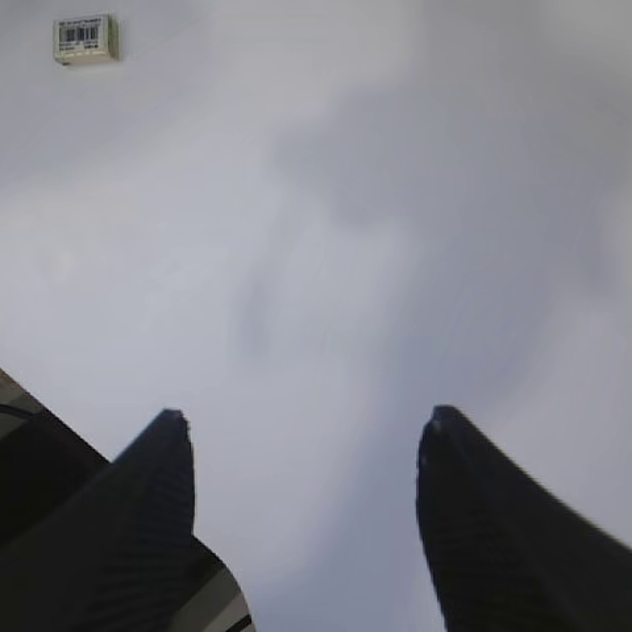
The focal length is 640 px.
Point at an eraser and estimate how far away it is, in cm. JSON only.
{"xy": [86, 38], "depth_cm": 34.9}
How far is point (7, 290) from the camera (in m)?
0.366
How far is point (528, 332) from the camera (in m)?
0.312
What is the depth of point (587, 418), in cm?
30.6
